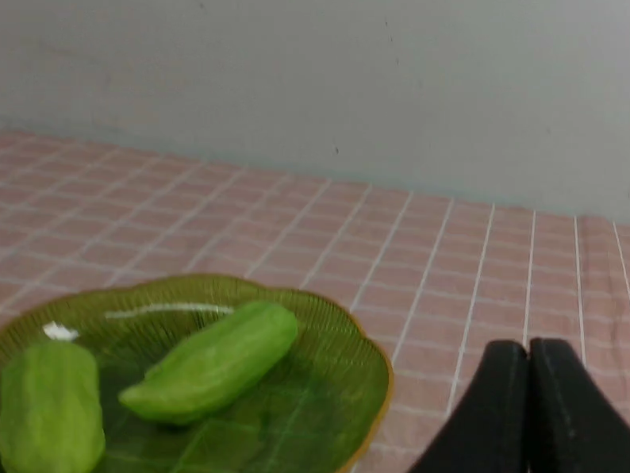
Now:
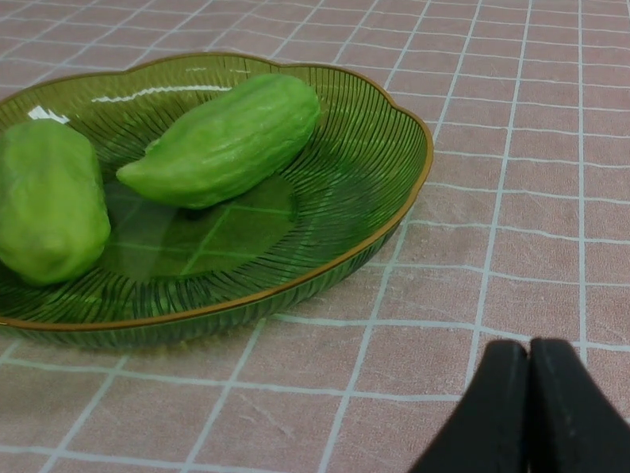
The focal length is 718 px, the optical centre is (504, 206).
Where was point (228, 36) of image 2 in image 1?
[219, 239]
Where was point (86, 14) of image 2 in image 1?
[92, 208]
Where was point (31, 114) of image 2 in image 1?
[46, 331]
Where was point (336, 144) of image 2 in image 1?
[307, 362]
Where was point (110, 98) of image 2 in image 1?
[115, 313]
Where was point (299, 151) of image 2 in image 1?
[274, 369]
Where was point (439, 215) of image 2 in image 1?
[391, 438]
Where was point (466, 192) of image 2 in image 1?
[418, 415]
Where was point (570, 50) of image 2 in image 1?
[521, 270]
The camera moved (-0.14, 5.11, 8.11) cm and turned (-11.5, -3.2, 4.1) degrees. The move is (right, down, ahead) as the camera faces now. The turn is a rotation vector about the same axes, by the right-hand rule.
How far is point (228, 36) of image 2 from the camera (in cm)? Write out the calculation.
Match in image 1: (219, 239)
Lens distortion: small
With the camera's turn undone = (219, 239) rotated by (11.5, 3.2, -4.1) degrees = (260, 114)
Disparity in y = 114 - 36 = 78 px
Pixels from centre = 114 - 206 = -92 px
Depth = (focal length × move down - pixels from centre × move ahead) / disparity = (718 × 5.11 - (-92) × 8.11) / 78 = (3668.98 - (-746.12)) / 78 = 4415.1 / 78 = 56.6 cm
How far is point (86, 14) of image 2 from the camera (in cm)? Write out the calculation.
Match in image 1: (92, 208)
Lens distortion: small
With the camera's turn undone = (92, 208) rotated by (11.5, 3.2, -4.1) degrees = (134, 92)
Disparity in y = 92 - 14 = 78 px
Pixels from centre = 92 - 206 = -114 px
Depth = (focal length × move down - pixels from centre × move ahead) / disparity = (718 × 5.11 - (-114) × 8.11) / 78 = (3668.98 - (-924.54)) / 78 = 4593.52 / 78 = 58.9 cm
